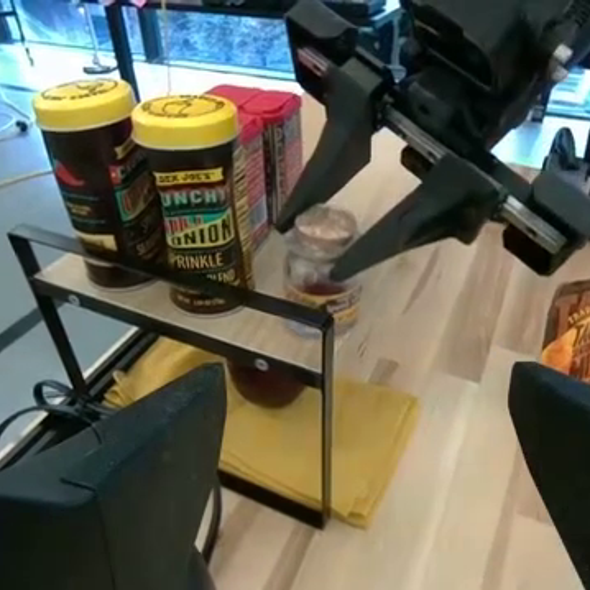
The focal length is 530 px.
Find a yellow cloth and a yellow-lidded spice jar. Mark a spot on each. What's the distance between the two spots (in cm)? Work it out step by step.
Yellow cloth: at (270, 444), depth ≈ 39.8 cm
Yellow-lidded spice jar: at (186, 122), depth ≈ 23.5 cm
Gap across the image ≈ 18.8 cm
Depth gap = 39.8 - 23.5 = 16.3 cm
Total distance = √(gap across the image² + depth gap²) = √(18.8² + 16.3²) = 24.9 cm
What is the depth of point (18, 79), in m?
3.360
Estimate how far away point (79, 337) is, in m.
0.494
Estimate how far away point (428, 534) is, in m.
0.350
